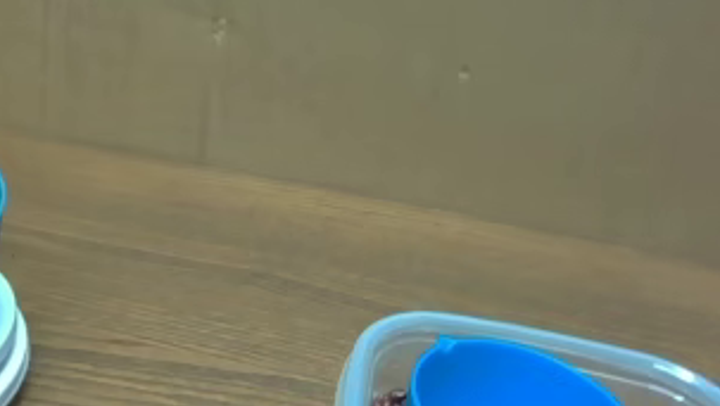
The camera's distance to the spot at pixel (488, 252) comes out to 23 in.
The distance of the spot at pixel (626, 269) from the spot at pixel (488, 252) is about 4 in.
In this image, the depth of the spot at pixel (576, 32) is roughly 23 in.
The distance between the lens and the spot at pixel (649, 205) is 25 in.
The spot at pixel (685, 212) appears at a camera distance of 25 in.
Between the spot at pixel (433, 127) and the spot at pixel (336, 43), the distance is 4 in.
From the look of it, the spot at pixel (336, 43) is 24 in from the camera.
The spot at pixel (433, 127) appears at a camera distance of 24 in.
